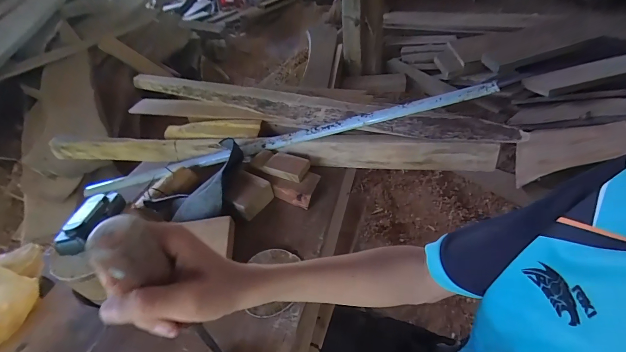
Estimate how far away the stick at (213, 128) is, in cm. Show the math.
Opposite edges: (165, 130), (260, 128)
Physical span ≈ 19.2 cm
Apparent span = √((260 - 165)² + (130 - 128)²) = 95 px
Focal length ≈ 300 px
Depth = focal length × physical span / apparent span = 300 × 19.2 / 95 = 60.6 cm
